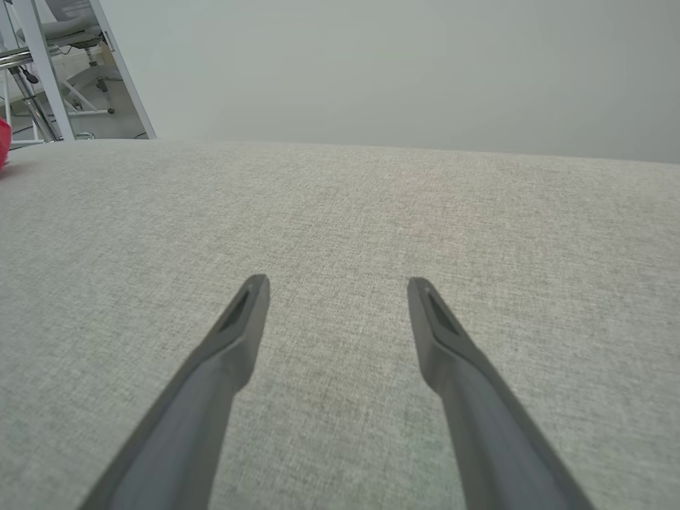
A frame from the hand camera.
**Question:** Which is further into the scene, the spot at (217, 271) or the spot at (312, 374)?
**Answer:** spot at (217, 271)

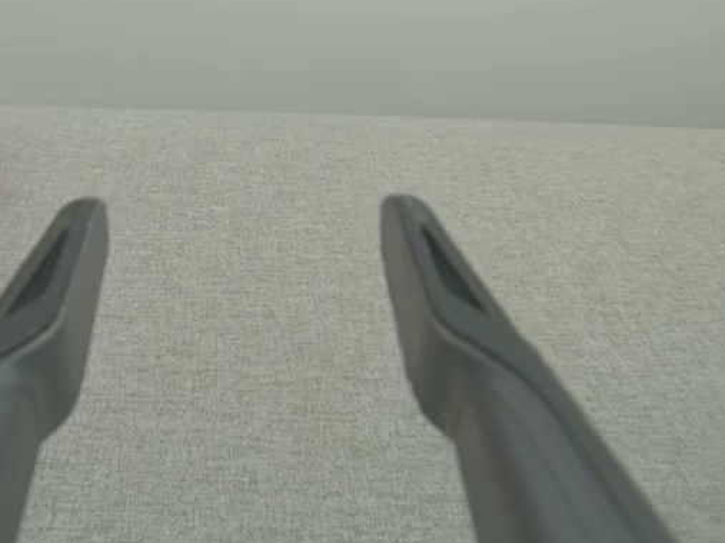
**Question:** Which is further into the scene, the spot at (419, 466) or the spot at (399, 135)?
**Answer:** spot at (399, 135)

